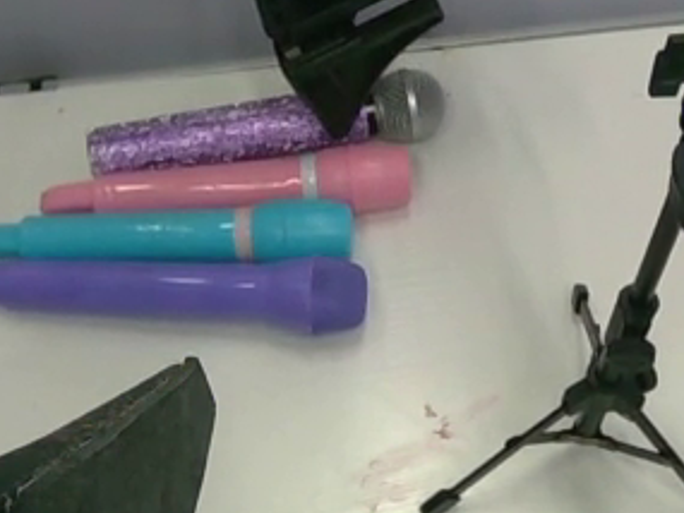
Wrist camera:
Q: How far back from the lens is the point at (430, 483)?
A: 0.538 metres.
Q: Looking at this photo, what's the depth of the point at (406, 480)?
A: 0.540 metres.
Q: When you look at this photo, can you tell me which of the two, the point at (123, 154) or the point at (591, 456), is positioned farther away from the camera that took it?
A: The point at (123, 154).
